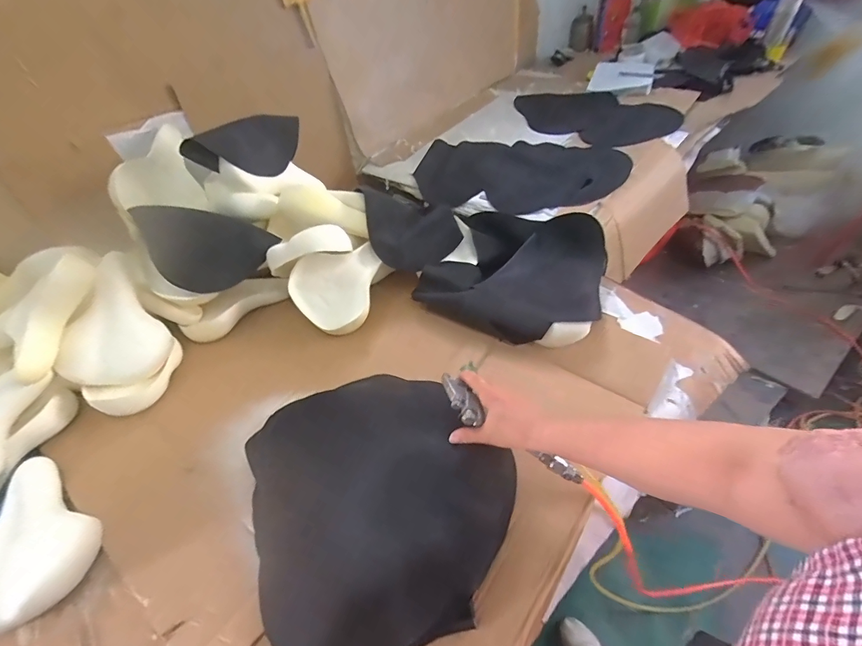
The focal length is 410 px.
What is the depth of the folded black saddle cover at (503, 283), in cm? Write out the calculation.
Endpoints: (412, 292), (599, 292)
True size ~ 42.2 cm
Size in the image = 599 - 412 = 187 px
Depth = focal length * true size / size in the image = 410 * 42.2 / 187 = 92.5 cm
